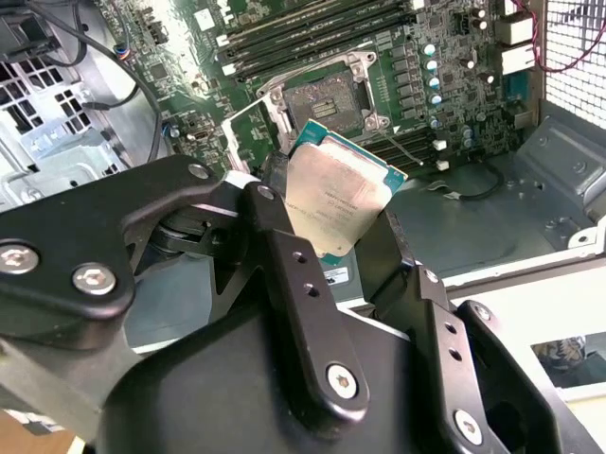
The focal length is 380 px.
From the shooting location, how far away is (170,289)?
0.34 metres

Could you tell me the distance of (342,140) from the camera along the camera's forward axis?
0.14m

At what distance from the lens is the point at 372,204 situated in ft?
0.49

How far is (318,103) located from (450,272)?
0.17 metres

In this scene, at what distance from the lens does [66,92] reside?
320 mm

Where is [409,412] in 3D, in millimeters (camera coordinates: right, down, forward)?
(21, 36, 72)

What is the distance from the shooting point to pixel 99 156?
0.871 feet

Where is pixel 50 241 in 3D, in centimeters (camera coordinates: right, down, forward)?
(-4.2, 0.3, 6.3)

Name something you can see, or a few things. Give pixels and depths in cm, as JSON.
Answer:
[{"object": "cpu", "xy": [336, 202], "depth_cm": 14.8}, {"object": "socket", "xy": [322, 99], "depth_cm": 31.8}]

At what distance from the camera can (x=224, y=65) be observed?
0.29 metres

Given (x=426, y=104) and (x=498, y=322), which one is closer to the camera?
(x=498, y=322)

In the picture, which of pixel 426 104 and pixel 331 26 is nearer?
pixel 331 26

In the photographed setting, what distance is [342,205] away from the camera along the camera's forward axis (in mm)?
149

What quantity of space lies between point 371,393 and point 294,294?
0.078 feet

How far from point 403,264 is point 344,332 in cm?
6.0

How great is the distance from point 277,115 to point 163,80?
0.328 feet

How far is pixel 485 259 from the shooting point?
250 mm

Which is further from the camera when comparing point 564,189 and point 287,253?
point 564,189
